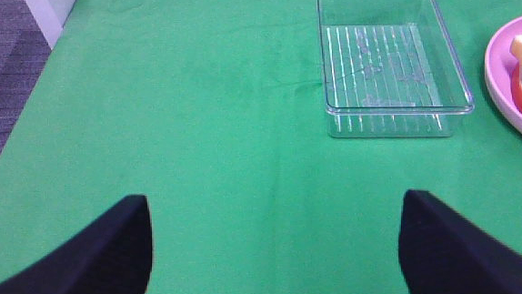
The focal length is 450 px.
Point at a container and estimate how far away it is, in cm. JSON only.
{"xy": [394, 77], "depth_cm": 49.4}
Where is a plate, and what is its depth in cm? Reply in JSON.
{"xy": [500, 62], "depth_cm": 49.1}
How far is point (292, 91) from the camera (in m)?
0.485
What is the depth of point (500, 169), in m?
0.415
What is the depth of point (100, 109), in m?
0.475
